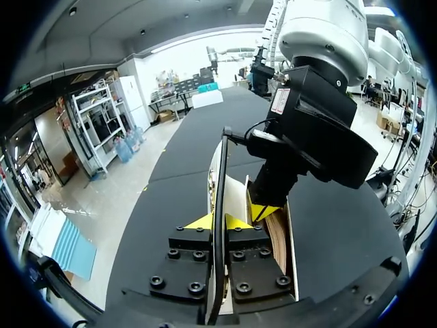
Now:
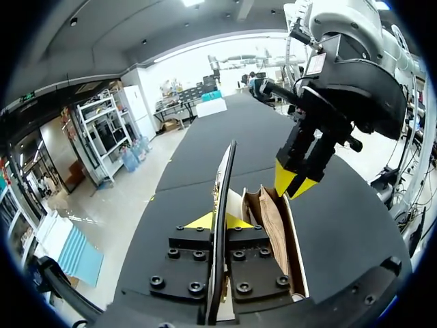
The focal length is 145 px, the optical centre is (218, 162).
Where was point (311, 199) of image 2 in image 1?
[306, 193]
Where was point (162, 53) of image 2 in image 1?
[160, 44]
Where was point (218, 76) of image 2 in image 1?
[216, 67]
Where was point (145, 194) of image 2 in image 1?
[138, 185]
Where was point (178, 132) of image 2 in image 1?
[173, 123]
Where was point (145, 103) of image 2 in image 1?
[140, 93]
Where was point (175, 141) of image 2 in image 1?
[170, 132]
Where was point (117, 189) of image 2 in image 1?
[110, 180]
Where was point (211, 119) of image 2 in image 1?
[206, 110]
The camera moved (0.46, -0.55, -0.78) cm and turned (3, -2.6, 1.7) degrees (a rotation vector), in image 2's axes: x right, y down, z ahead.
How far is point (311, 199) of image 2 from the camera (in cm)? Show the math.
Same point in image 1: (306, 193)
Lens distortion: too large to triangulate
Depth ≈ 30.5 cm
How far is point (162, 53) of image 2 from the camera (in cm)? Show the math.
Same point in image 1: (160, 44)
Lens distortion: too large to triangulate
Depth ≈ 391.7 cm
